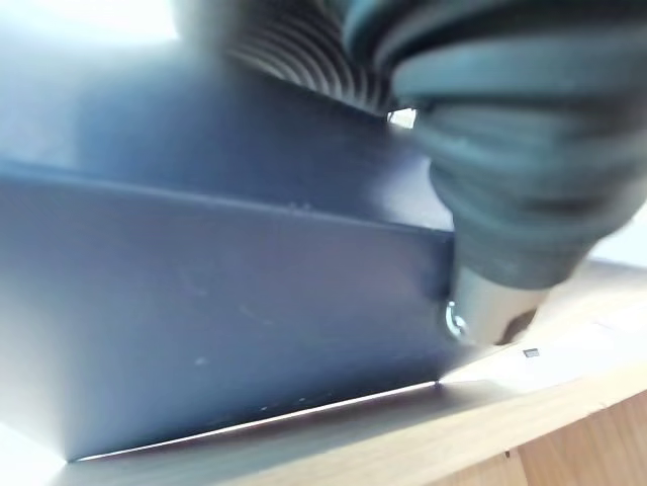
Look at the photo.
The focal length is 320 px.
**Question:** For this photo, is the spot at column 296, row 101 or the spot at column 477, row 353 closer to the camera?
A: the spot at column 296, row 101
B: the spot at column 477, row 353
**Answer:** A

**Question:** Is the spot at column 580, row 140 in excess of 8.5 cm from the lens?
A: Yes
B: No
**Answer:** B

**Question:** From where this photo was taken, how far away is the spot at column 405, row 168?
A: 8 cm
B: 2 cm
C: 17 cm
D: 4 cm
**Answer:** A

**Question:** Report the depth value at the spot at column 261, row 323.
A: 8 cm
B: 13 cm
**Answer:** A

